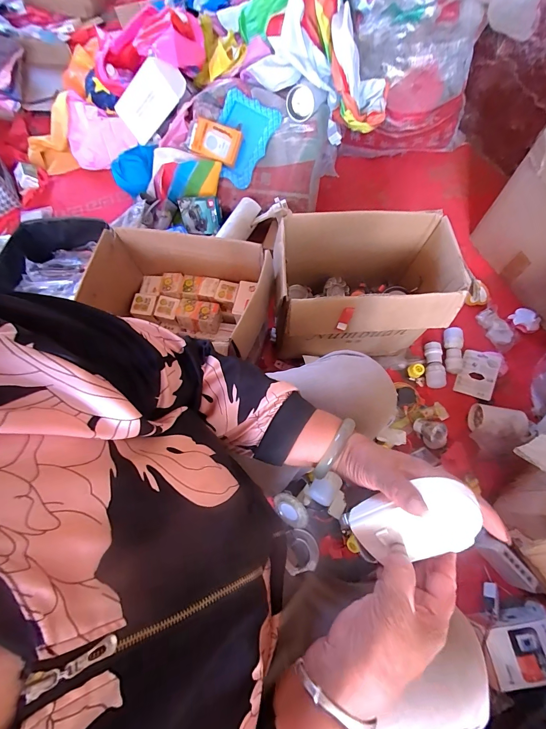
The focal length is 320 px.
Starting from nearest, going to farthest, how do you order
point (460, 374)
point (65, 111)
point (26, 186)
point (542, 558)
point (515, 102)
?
point (542, 558), point (460, 374), point (515, 102), point (26, 186), point (65, 111)

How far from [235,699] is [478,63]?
1658 mm

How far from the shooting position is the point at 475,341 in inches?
36.93

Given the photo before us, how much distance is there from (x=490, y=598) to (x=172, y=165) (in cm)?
134.9

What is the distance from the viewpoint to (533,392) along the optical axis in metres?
0.871

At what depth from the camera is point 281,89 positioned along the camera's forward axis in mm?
949

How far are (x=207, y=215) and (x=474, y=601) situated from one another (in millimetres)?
1199

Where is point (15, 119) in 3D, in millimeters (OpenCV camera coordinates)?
(-1130, -1071, 1398)

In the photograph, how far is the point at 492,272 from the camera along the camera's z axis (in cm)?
101.5

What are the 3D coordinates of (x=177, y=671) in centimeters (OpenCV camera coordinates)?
(-5.2, 16.7, 17.4)

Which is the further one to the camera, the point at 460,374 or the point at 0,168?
the point at 0,168

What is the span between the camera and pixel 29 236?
3.093 feet

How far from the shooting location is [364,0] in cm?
81.2

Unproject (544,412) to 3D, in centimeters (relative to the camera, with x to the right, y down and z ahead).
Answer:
(69.8, 12.2, 82.1)

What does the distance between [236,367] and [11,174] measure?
1.501m

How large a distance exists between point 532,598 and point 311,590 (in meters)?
0.639

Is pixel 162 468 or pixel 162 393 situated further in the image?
pixel 162 393

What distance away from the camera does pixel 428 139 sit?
1066 millimetres

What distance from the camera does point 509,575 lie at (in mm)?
680

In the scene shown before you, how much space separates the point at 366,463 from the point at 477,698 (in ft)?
0.786

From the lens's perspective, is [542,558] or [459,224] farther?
[459,224]

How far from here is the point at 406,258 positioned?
0.818 m

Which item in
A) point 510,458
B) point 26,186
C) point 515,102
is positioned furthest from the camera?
point 26,186
